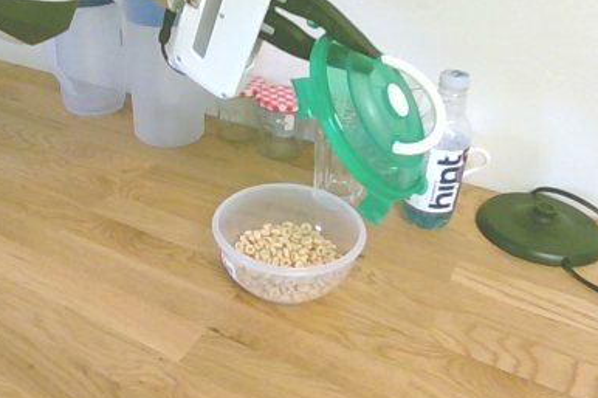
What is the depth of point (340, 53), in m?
0.495
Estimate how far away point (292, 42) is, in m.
0.511
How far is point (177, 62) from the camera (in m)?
0.573
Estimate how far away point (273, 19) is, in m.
0.508
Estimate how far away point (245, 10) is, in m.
0.509
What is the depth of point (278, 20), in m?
0.507
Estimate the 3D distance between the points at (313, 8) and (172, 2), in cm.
12.7
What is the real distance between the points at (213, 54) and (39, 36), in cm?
15.7
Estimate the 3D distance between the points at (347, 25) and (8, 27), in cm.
26.9
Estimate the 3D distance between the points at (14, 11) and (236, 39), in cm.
18.7
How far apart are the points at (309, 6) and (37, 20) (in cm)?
21.5
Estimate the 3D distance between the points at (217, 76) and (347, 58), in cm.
12.5
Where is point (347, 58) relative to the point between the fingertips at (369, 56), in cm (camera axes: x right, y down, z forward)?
-1.8, 0.2, -0.2
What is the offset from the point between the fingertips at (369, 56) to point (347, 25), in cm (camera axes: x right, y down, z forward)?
-1.8, -2.5, -0.2
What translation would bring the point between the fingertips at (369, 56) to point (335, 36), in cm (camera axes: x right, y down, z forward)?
-3.0, -1.5, -0.6
